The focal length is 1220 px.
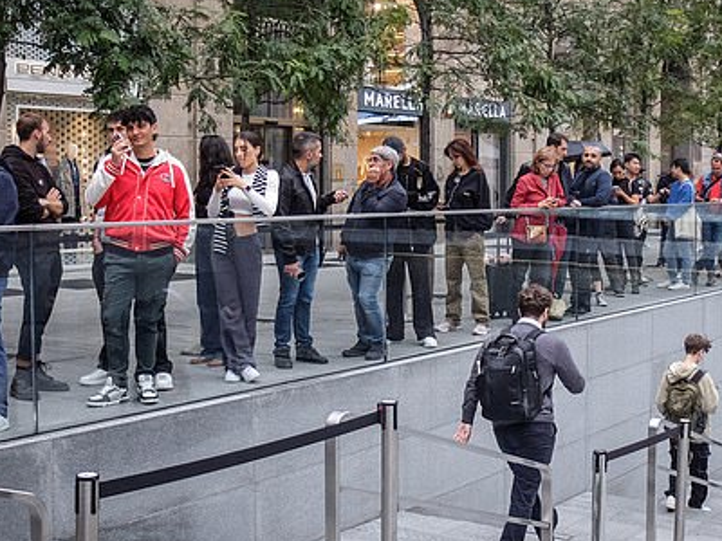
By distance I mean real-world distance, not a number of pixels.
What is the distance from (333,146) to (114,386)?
16399 mm

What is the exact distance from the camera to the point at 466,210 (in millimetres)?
11533

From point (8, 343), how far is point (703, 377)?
294 inches

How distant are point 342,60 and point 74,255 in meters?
6.54

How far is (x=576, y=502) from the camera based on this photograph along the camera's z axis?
41.7 ft

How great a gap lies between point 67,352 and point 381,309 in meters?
3.31

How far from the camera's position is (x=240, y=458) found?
479cm

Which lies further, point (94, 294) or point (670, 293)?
point (670, 293)

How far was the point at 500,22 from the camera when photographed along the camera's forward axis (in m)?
16.8

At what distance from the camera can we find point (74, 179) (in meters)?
17.9

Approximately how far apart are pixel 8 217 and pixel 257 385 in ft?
7.64

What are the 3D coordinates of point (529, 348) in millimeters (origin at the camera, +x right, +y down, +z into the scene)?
(1086, 506, 7815)

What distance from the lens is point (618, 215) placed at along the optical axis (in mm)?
14302

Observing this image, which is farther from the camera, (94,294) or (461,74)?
(461,74)

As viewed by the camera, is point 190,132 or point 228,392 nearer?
point 228,392

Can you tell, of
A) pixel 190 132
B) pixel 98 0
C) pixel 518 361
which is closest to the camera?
pixel 518 361

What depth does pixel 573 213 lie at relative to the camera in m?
13.0

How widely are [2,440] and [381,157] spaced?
15.0 feet

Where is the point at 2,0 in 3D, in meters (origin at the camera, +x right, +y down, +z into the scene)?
(-3.27, -2.47, 11.36)

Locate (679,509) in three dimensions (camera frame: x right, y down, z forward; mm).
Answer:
(2230, 1677, 8460)

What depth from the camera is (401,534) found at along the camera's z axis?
257 inches

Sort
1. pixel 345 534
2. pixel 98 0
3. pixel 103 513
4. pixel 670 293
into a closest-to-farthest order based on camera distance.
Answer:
pixel 103 513, pixel 345 534, pixel 98 0, pixel 670 293

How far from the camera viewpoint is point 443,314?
11138 mm
